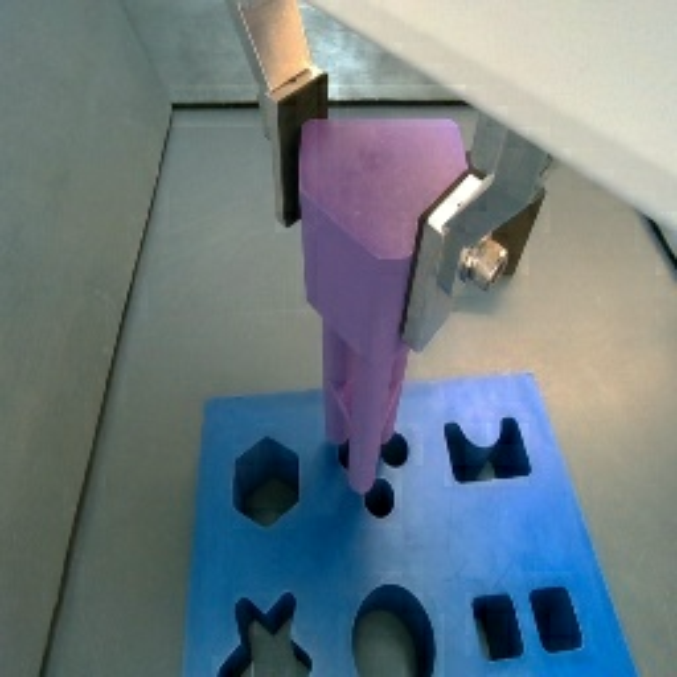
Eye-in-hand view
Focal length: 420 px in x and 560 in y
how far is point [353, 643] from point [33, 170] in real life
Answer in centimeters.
Around 34.7 cm.

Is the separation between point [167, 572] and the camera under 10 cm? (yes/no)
no

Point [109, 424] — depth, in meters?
Close to 0.319 m.

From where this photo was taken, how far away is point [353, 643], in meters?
Close to 0.249 m.

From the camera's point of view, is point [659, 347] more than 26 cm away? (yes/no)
yes

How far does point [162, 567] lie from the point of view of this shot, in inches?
10.7 in.

